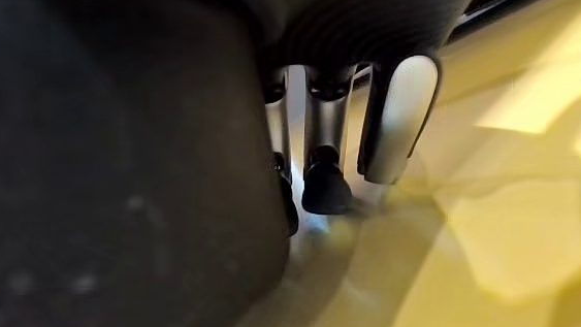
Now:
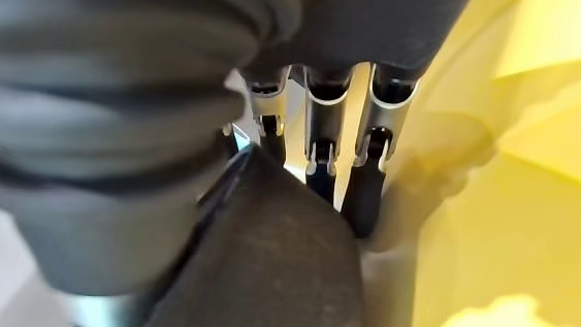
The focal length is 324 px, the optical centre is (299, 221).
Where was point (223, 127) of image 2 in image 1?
on the gripper
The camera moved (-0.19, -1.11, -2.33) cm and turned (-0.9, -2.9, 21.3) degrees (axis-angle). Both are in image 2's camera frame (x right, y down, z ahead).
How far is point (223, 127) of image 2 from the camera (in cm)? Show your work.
Match in image 1: it moves with the camera, so can't triangulate
Depth: about 6.2 cm
